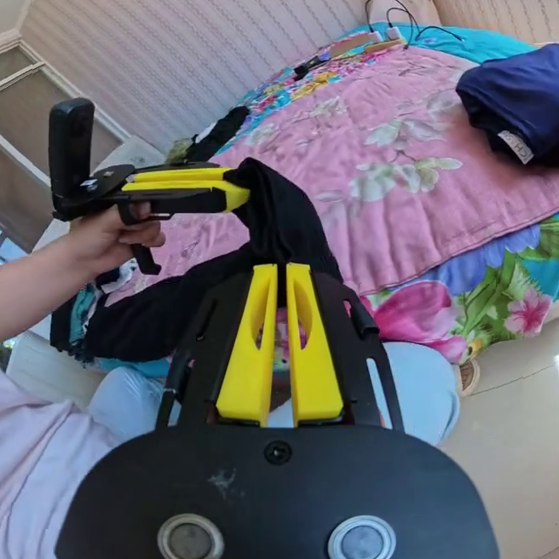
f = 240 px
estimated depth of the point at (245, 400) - 62 mm.
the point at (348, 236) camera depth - 276 mm.
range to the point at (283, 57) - 1189 mm.
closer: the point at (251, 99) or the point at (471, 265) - The point at (471, 265).
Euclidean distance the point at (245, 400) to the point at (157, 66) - 2138 mm.
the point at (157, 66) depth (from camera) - 1183 mm.
